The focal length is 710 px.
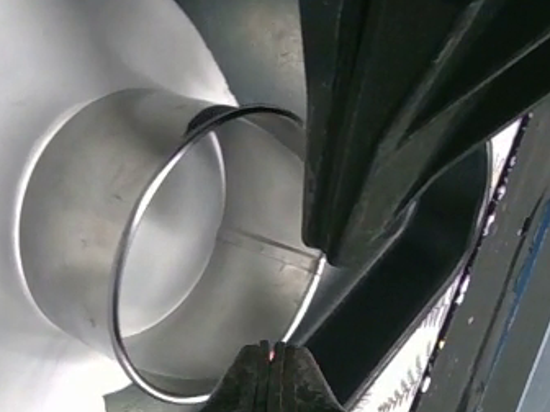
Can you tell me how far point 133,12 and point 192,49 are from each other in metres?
0.021

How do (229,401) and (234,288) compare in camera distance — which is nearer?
(229,401)

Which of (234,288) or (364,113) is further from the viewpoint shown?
(234,288)

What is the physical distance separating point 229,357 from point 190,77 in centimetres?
7.3

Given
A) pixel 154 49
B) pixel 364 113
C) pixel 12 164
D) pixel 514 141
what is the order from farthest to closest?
pixel 514 141 → pixel 154 49 → pixel 12 164 → pixel 364 113

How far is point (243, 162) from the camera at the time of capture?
0.196 meters

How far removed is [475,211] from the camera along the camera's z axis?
281 mm

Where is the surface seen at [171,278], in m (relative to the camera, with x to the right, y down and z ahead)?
(-0.029, 0.021, 0.197)

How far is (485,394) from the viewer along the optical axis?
37.7cm

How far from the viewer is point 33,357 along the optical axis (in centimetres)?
16.9

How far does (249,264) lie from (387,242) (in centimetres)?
9.4

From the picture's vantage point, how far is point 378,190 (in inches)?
5.65

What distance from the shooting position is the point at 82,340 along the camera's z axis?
0.165m

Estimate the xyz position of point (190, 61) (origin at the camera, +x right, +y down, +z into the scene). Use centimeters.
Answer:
(-2.1, -3.6, 18.3)

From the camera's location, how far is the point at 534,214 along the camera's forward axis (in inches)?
14.91

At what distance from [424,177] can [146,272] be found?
0.259 feet

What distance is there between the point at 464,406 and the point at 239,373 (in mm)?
278

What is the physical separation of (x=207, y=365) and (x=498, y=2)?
109mm

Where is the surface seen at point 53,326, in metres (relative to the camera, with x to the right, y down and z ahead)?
(-0.054, 0.030, 0.171)

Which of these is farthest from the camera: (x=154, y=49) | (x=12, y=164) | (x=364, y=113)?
(x=154, y=49)

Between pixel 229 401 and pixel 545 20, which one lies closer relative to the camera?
pixel 229 401

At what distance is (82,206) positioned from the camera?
15.0cm

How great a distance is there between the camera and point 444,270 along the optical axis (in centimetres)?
27.3
